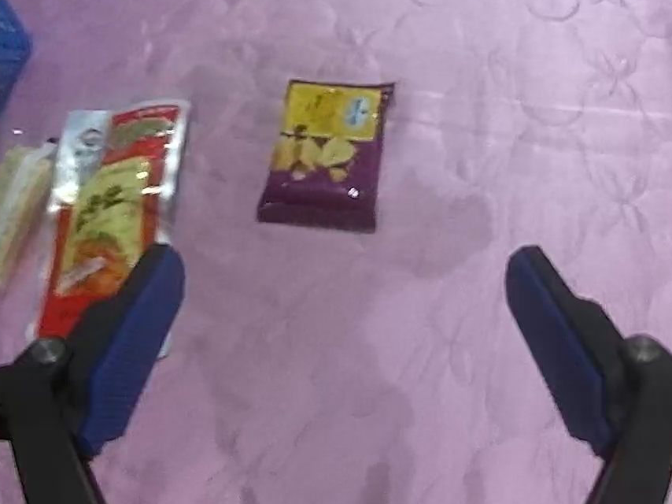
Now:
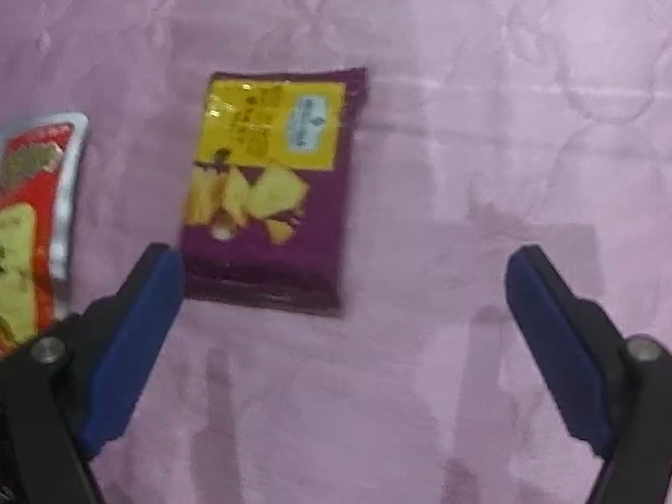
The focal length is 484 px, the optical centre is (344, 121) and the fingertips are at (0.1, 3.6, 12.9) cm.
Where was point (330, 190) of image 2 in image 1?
[372, 152]
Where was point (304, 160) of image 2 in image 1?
[356, 134]
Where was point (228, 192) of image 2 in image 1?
[304, 151]
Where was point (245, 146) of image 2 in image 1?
[317, 124]
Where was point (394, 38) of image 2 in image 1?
[414, 67]
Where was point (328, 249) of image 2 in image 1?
[369, 187]
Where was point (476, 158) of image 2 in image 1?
[466, 140]
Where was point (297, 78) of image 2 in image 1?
[350, 86]
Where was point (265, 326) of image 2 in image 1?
[322, 239]
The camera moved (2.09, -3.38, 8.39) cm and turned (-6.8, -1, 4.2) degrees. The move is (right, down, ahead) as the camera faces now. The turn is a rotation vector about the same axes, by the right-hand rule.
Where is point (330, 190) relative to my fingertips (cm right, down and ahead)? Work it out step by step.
Same point in image 1: (372, 152)
Lens distortion: small
Corrected for the turn = (372, 152) rotated by (6.8, 1, -4.2) degrees = (381, 92)
Shift in y = 92 - 190 = -98 px
Pixels from centre = 92 - 121 = -29 px
Depth = (focal length · move down - pixels from centre · move ahead) / shift = (484 · (-3.38) - (-29) · 8.39) / (-98) = (-1635.92 - (-243.31)) / (-98) = -1392.61 / (-98) = 14.2 cm
Right of the camera = (x - centre x) · depth / focal length = (330 - 344) · 14.2 / 484 = -0.4 cm
Down from the camera = (y - centre y) · depth / focal length = (190 - 121) · 14.2 / 484 = 2.0 cm
From the fingertips = (right, down, depth) - fingertips = (-0.4, 2.0, 14.2) - (0.1, 3.6, 12.9) = (-0.5, -1.6, 1.3) cm
Would the fingertips close on that exact spot? no
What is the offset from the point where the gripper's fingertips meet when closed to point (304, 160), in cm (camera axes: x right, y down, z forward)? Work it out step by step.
Same point in image 1: (356, 134)
Lens distortion: small
Corrected for the turn = (356, 134) rotated by (6.8, 1, -4.2) degrees = (363, 75)
Shift in y = 75 - 160 = -85 px
Pixels from centre = 75 - 121 = -46 px
Depth = (focal length · move down - pixels from centre · move ahead) / shift = (484 · (-3.38) - (-46) · 8.39) / (-85) = (-1635.92 - (-385.94)) / (-85) = -1249.98 / (-85) = 14.7 cm
Right of the camera = (x - centre x) · depth / focal length = (304 - 344) · 14.7 / 484 = -1.2 cm
Down from the camera = (y - centre y) · depth / focal length = (160 - 121) · 14.7 / 484 = 1.2 cm
From the fingertips = (right, down, depth) - fingertips = (-1.2, 1.2, 14.7) - (0.1, 3.6, 12.9) = (-1.3, -2.4, 1.8) cm
Would the fingertips close on that exact spot? no
